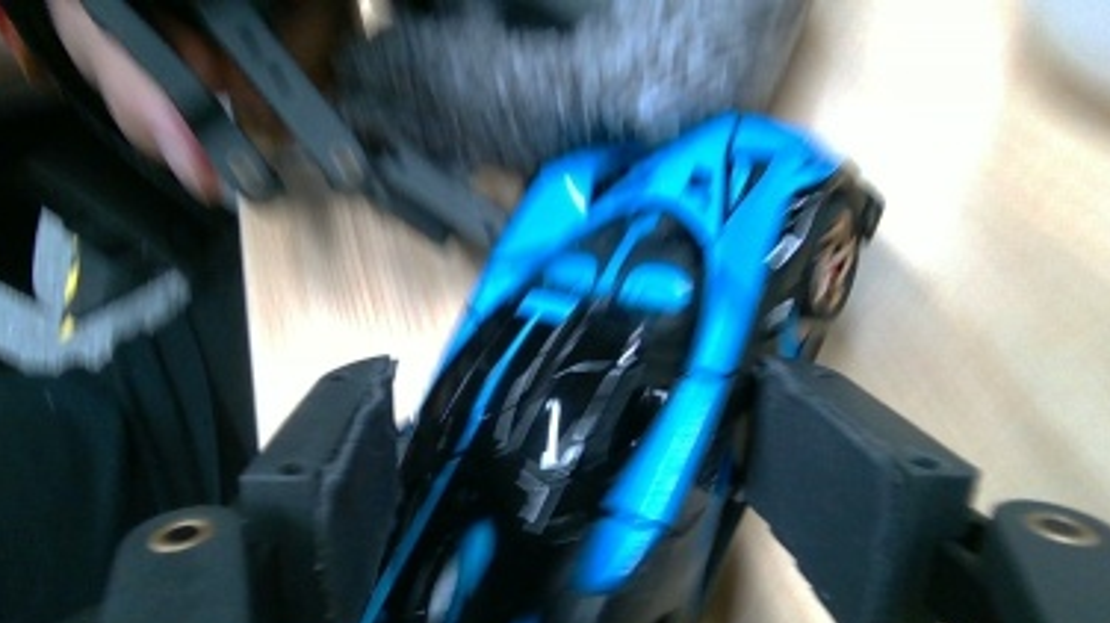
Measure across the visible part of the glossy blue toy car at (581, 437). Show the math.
Physical span ≈ 5.0 cm
Edges: (443, 367), (737, 518)
Span in the image = √((737 − 443)² + (518 − 367)²) = 331 px
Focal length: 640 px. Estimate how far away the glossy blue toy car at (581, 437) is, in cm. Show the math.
Depth = focal length × physical span / span in the image = 640 × 5.0 / 331 = 9.7 cm
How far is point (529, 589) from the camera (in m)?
0.08
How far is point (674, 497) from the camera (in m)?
0.08
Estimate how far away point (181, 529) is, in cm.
6.2
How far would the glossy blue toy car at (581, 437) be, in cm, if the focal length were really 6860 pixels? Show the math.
Depth = focal length × physical span / span in the image = 6860 × 5.0 / 331 = 103.6 cm
